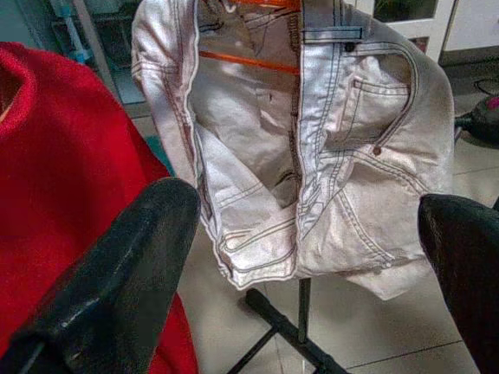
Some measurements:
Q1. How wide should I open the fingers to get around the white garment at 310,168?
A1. 293mm

